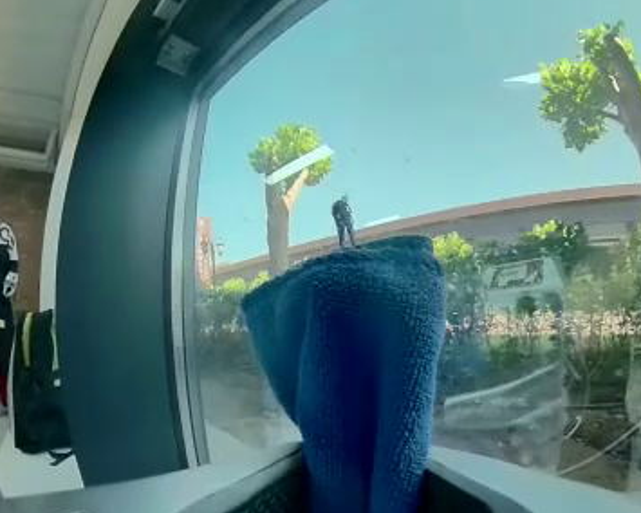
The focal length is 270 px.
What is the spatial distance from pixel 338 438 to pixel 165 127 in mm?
380

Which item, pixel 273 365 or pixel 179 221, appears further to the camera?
pixel 179 221

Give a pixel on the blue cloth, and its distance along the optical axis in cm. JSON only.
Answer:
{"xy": [356, 450], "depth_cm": 6.4}

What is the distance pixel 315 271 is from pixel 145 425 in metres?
0.300

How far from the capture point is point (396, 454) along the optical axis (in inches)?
2.27

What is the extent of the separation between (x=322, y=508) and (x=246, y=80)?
1.268ft

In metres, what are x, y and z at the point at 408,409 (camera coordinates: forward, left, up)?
(0.061, -0.022, -0.039)

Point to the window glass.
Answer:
(596, 215)

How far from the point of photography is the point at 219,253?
291mm

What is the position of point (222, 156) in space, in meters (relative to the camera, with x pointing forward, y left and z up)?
(0.313, 0.112, 0.116)

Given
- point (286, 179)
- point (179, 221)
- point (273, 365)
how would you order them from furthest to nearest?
point (179, 221)
point (286, 179)
point (273, 365)

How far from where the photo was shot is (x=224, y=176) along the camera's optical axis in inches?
11.95

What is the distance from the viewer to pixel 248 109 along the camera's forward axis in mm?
297

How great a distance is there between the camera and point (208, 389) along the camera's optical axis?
11.06 inches

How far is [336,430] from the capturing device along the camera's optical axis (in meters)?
0.067

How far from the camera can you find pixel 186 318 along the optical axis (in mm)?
292

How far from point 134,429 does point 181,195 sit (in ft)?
0.869

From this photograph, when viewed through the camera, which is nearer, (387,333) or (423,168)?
(387,333)

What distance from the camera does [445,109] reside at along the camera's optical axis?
0.167m
